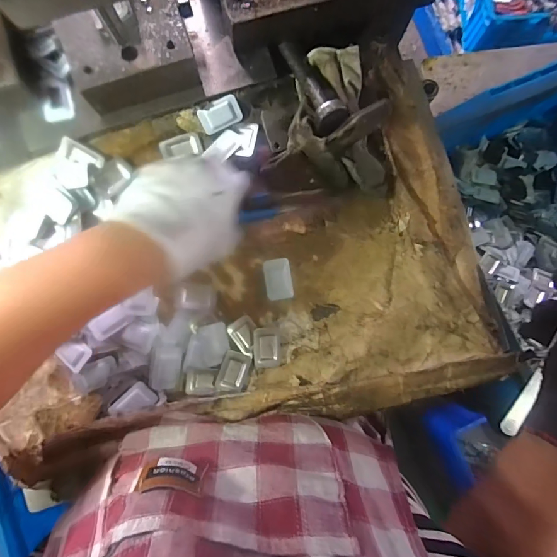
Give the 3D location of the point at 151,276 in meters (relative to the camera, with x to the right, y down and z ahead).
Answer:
(-0.093, -0.002, 0.273)

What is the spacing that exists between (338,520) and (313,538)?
2.1 cm

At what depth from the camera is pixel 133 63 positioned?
31.0 cm

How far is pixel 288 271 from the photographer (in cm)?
37.2

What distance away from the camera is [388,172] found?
1.213 ft

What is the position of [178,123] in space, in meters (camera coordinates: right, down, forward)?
(-0.097, -0.150, 0.359)

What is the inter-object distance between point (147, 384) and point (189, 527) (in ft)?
0.54

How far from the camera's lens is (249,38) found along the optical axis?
352mm

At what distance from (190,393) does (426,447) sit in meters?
1.09

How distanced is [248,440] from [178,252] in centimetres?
15.1

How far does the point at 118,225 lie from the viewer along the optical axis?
0.25 metres

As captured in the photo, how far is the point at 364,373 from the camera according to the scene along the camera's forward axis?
1.214 ft

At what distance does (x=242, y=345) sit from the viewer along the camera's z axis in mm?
367

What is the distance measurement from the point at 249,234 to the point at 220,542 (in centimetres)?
25.1

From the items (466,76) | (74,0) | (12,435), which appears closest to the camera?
(74,0)

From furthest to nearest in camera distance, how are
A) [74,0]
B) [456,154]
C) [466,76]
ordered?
[466,76] > [456,154] > [74,0]

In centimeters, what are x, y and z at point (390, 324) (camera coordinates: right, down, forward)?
(11.2, 4.6, 37.0)

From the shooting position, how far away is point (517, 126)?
60.2 centimetres

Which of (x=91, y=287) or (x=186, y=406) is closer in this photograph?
(x=91, y=287)

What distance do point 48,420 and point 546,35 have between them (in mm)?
1403

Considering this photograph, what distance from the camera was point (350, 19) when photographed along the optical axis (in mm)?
348

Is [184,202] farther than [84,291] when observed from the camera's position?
Yes

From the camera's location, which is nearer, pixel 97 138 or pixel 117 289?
pixel 117 289
